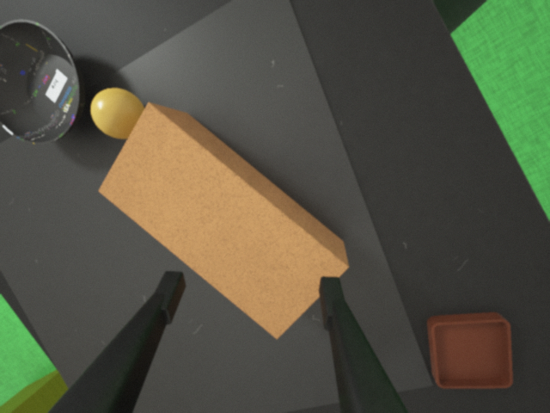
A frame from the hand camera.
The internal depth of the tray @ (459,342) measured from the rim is 0.8 cm.
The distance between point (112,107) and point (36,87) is 11.8 cm.
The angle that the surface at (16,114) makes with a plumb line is 42 deg.
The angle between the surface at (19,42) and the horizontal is 49 deg.
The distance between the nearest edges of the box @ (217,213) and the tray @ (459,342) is 10.8 cm.
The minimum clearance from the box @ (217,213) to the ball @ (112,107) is 2.0 cm.
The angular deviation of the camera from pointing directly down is 15 deg.
